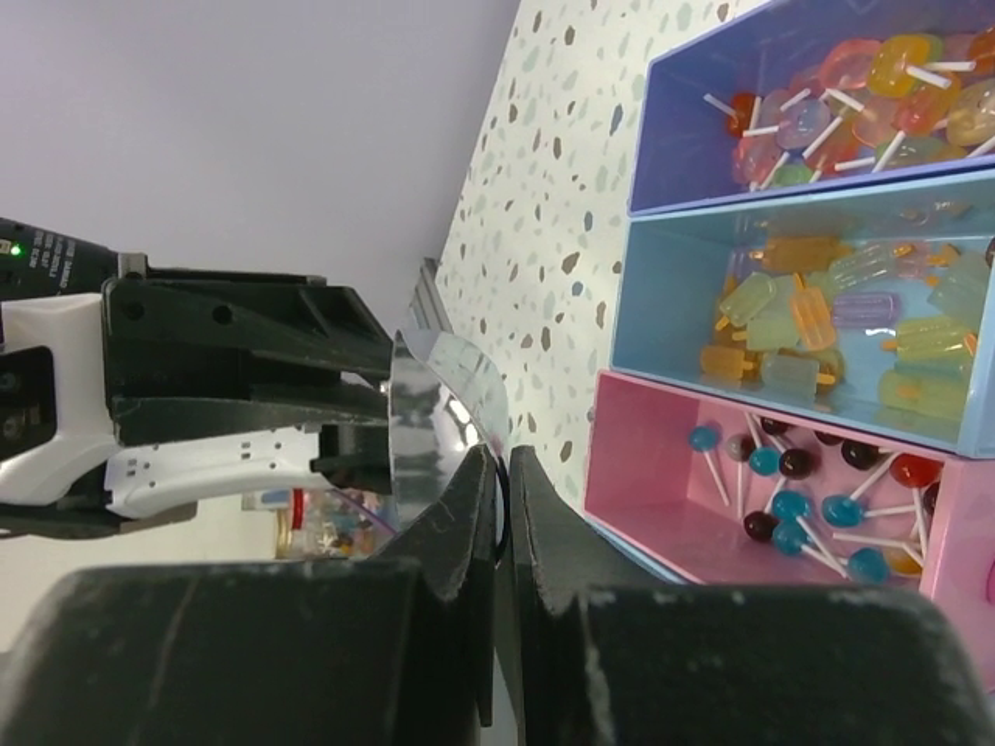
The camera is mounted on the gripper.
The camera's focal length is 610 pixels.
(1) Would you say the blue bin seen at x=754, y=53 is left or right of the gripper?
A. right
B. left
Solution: A. right
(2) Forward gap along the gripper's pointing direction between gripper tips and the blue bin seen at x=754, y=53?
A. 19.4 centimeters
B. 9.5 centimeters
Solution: A. 19.4 centimeters
